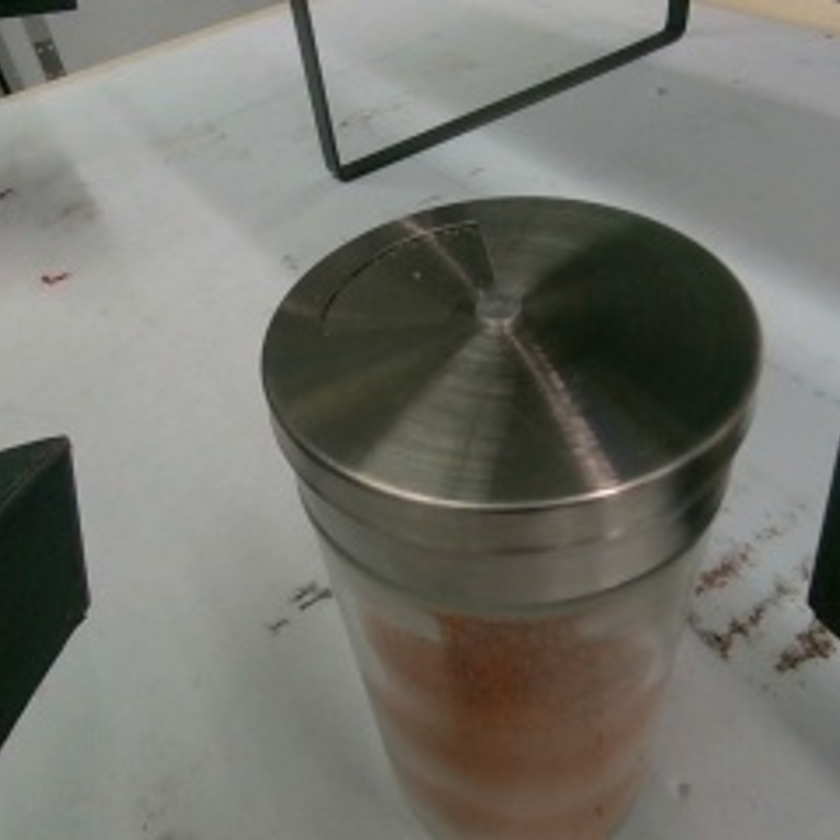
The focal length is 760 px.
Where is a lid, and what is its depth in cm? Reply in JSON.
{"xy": [512, 355], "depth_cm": 7.2}
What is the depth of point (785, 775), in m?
0.134
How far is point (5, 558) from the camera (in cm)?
7.6
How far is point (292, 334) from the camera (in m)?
0.080
